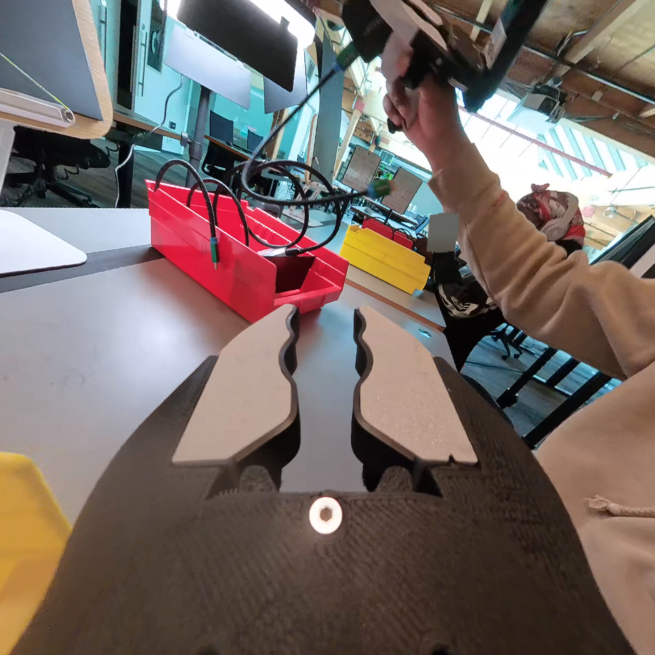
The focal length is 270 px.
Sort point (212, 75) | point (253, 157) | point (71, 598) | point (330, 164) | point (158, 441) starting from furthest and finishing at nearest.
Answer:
point (330, 164), point (212, 75), point (253, 157), point (158, 441), point (71, 598)

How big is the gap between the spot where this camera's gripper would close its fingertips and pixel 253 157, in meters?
0.340

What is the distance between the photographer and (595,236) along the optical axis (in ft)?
15.833

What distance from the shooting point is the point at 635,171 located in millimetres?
4298

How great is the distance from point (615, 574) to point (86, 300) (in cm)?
55.0

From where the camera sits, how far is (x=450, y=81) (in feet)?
1.063

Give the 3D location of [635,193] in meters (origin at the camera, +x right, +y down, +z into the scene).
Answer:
(4.910, -2.139, 4.378)

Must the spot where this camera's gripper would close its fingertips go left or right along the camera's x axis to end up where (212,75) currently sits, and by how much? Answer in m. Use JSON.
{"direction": "left", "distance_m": 0.252}

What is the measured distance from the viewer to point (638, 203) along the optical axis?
4399 millimetres

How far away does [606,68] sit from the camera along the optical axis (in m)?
3.446

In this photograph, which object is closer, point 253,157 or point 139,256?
point 253,157

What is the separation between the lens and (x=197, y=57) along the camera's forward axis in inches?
22.71

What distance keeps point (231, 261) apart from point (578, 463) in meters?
0.465

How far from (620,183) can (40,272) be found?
6.950 m

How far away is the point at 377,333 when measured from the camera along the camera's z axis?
106 millimetres

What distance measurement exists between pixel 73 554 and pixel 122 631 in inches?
0.76

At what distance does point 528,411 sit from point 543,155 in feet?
16.166

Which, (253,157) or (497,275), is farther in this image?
(497,275)

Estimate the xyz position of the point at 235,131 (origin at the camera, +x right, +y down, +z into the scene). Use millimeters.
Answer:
(-1670, -3566, 4991)

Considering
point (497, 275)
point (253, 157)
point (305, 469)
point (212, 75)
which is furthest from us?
point (212, 75)

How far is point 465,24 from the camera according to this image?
12.033ft

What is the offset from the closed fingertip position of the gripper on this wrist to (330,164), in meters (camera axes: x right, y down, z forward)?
(0.013, -0.715, 1.075)

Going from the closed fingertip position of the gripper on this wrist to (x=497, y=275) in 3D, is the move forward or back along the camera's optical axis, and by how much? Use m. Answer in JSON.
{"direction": "forward", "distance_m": 0.277}

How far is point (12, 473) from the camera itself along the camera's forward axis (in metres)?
0.092

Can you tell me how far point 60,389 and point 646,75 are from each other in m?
5.918

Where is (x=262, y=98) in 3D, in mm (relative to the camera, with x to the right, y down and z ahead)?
(-1119, -3950, 4732)

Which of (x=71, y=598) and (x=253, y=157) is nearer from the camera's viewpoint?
(x=71, y=598)
